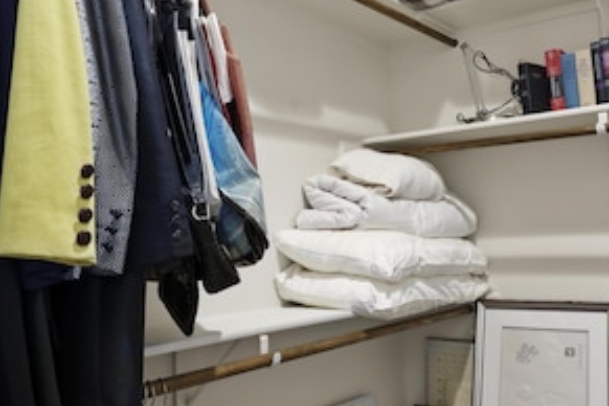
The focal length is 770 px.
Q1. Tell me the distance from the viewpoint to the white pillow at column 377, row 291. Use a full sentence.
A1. From where the picture was taken, the white pillow at column 377, row 291 is about 7.2 feet away.

